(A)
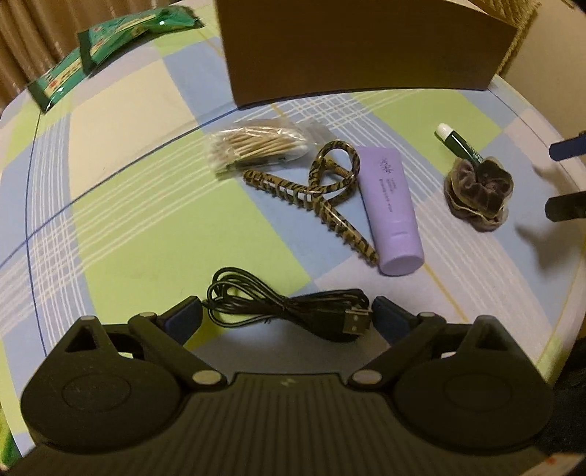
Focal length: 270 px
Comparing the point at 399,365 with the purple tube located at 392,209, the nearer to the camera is the point at 399,365.
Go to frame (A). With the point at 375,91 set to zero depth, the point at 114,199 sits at -5.3 cm.
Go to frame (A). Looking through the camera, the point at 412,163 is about 20.9 cm away.
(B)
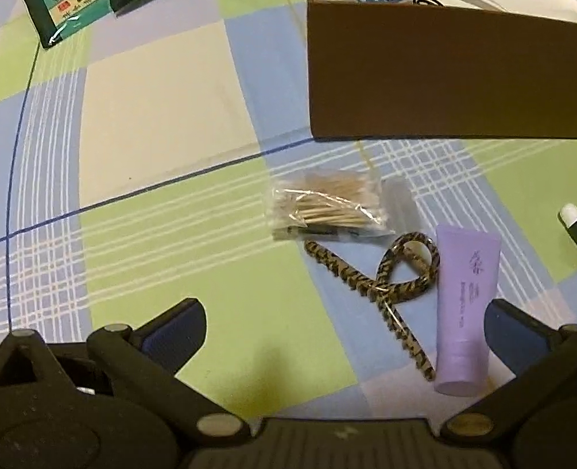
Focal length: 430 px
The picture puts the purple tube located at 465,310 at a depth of 22.1 cm.
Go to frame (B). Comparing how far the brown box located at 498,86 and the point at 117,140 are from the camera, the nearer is the brown box located at 498,86.
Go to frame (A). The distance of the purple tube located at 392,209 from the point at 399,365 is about 11.5 cm.
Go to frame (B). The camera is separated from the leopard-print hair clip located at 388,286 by 23.5 cm.
